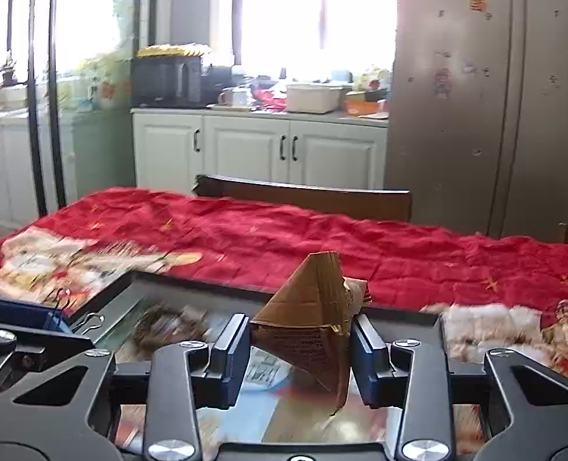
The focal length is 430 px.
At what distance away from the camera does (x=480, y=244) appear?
1.967 ft

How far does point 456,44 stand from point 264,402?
131.7 cm

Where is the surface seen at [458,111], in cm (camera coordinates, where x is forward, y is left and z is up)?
(131.7, -57.6, 39.5)

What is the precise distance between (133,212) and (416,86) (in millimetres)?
1046

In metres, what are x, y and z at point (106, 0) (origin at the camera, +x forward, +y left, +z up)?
(1.995, 0.991, 1.255)

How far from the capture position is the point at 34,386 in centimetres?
7.0

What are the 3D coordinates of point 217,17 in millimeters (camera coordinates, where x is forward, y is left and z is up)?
(2239, 387, 1212)

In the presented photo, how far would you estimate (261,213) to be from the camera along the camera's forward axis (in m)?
0.703

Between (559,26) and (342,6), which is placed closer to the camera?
(559,26)

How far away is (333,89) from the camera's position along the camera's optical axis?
1948 mm

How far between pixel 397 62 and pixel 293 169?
773 millimetres

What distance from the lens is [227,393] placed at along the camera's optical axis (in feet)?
0.309

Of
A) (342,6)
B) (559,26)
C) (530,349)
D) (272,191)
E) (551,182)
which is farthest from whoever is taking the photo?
(342,6)

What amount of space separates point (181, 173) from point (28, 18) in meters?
1.121

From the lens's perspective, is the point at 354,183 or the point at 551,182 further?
the point at 354,183

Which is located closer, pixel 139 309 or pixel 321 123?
pixel 139 309

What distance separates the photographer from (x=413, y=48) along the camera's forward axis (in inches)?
51.10

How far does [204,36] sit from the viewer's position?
7.582ft

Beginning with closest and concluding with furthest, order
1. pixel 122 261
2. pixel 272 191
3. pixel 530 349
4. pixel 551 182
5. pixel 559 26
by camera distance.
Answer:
pixel 530 349
pixel 122 261
pixel 272 191
pixel 559 26
pixel 551 182

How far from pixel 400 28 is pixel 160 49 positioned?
4.349ft

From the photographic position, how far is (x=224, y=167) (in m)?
2.095

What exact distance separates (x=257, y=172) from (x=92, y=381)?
1993mm

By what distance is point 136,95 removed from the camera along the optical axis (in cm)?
220.0
